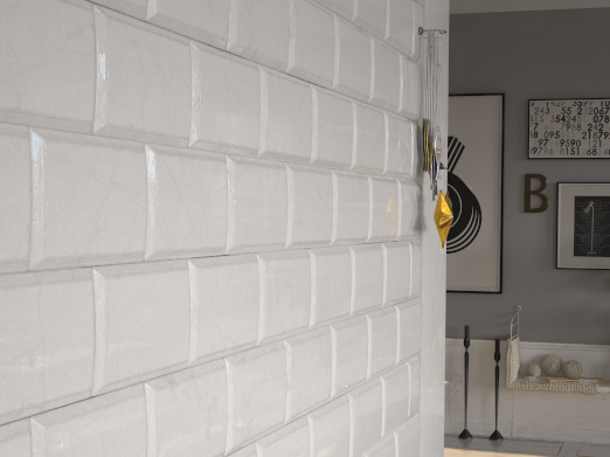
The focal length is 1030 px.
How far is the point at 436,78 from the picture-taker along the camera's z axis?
207 cm

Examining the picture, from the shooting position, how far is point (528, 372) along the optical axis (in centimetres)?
612

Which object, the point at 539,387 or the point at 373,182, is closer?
the point at 373,182

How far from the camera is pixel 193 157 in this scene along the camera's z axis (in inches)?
44.8

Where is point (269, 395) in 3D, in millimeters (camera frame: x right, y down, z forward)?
(-46, 217, 1347)

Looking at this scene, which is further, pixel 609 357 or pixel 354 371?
pixel 609 357

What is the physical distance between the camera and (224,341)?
122 centimetres

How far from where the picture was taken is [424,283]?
7.07 feet

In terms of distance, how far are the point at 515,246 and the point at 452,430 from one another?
122cm

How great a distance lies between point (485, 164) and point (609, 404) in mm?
1645

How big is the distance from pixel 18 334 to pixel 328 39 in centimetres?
84

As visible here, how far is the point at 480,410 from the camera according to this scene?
6.37 meters

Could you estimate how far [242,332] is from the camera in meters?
1.27

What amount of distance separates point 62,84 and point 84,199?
0.34 feet

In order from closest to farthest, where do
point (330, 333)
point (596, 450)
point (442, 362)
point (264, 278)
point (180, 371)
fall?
point (180, 371) → point (264, 278) → point (330, 333) → point (442, 362) → point (596, 450)

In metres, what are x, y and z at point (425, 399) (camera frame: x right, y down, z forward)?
(0.26, 0.36, 2.18)

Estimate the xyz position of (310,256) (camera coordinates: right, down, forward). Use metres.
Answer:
(0.01, 0.04, 1.51)

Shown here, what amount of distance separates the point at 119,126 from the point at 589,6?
220 inches

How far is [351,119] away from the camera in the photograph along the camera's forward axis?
166cm

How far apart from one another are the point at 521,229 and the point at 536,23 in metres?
1.26

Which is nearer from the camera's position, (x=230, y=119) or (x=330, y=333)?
(x=230, y=119)

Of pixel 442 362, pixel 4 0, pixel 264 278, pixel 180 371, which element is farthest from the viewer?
pixel 442 362

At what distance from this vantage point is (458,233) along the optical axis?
639cm
